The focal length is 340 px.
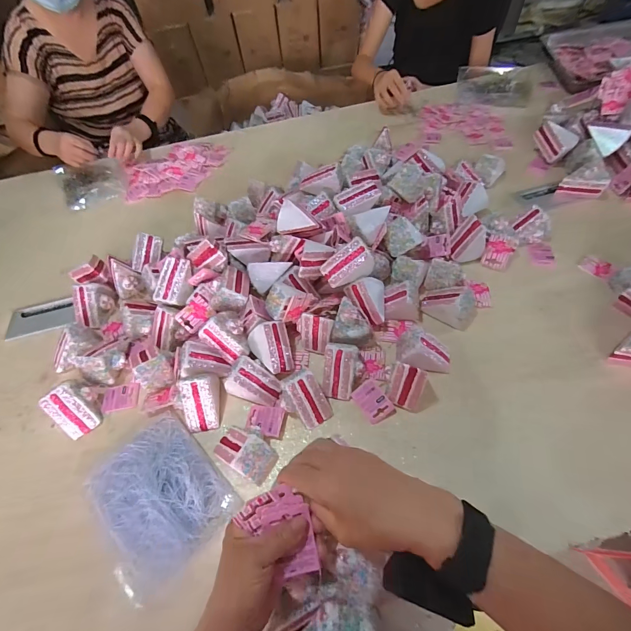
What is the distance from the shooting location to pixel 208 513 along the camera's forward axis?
49.7cm

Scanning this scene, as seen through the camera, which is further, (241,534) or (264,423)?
(264,423)

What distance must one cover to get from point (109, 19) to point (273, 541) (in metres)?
1.620

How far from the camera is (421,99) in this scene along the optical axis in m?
1.182

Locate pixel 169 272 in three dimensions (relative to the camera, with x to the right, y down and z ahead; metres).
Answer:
(-0.289, -0.086, 0.668)

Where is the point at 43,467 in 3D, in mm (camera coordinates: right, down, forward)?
(-468, 261, 579)

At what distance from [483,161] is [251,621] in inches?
39.03

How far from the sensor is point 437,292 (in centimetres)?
66.5

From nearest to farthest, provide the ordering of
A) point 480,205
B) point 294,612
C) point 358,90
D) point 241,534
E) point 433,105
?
point 241,534, point 294,612, point 480,205, point 433,105, point 358,90

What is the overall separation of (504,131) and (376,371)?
3.031 feet

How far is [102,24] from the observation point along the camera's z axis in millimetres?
1143

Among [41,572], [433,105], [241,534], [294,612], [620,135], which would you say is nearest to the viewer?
[241,534]

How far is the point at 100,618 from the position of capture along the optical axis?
0.458m

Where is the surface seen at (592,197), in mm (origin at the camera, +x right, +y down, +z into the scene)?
(661, -281, 804)

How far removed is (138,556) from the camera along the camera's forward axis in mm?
476

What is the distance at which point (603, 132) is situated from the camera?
0.836m

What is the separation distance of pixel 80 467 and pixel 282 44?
2.752 meters

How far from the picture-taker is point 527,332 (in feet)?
1.984

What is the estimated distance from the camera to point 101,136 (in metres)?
1.254

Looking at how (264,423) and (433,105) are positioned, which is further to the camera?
(433,105)

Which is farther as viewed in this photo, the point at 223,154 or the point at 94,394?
the point at 223,154

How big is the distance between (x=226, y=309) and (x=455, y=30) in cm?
159.9

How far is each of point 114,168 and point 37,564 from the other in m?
1.069
